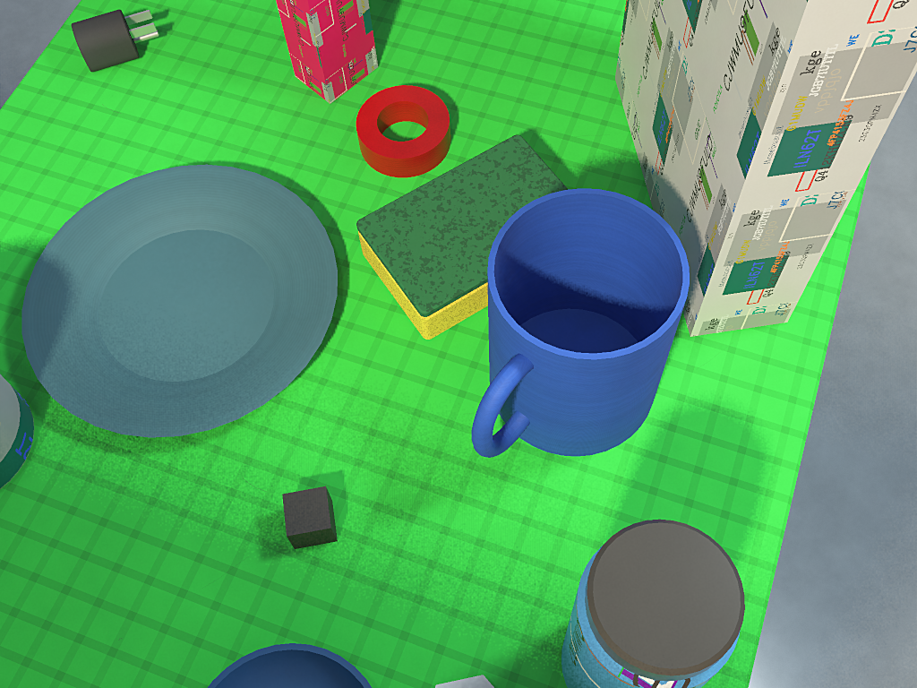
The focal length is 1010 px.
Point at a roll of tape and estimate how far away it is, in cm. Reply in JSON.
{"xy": [401, 110], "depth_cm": 64.1}
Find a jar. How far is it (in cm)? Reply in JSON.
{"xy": [654, 610], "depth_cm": 36.5}
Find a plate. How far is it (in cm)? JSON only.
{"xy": [179, 301], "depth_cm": 58.8}
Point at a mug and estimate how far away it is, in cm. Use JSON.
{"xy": [578, 303], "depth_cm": 57.0}
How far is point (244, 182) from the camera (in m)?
0.613
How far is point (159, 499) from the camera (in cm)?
53.6
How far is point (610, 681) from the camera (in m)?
0.388
